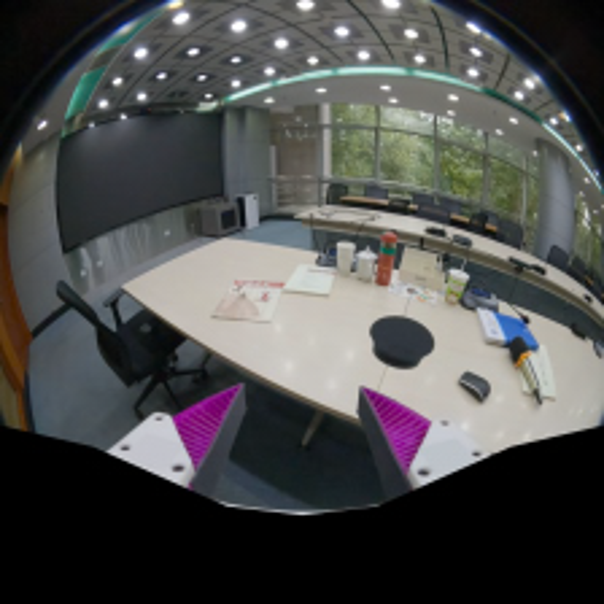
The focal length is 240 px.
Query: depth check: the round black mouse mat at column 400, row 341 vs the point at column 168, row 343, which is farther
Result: point at column 168, row 343
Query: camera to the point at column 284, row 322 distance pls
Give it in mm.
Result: 757
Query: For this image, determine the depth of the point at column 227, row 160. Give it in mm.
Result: 4173
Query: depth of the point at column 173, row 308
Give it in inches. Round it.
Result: 32
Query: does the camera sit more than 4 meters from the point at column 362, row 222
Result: No.
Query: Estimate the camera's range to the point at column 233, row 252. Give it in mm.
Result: 1368
